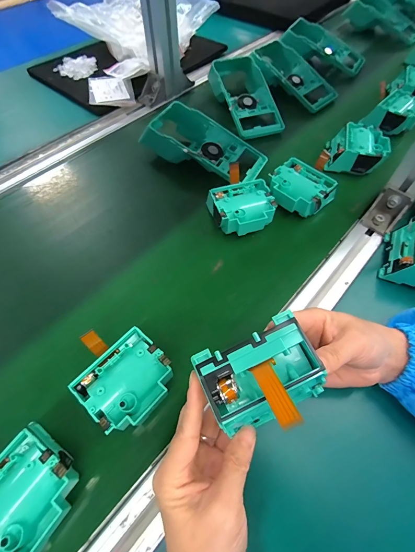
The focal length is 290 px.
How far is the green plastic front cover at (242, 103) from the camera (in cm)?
51.9
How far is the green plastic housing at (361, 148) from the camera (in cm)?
44.7
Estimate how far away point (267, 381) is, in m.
0.164
